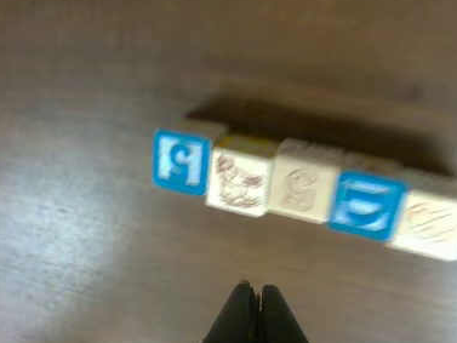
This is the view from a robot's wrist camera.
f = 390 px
* **estimated depth of the block @ (243, 154):** 0.186 m
* **the block @ (243, 154) sideways correction:** Left by 0.006 m
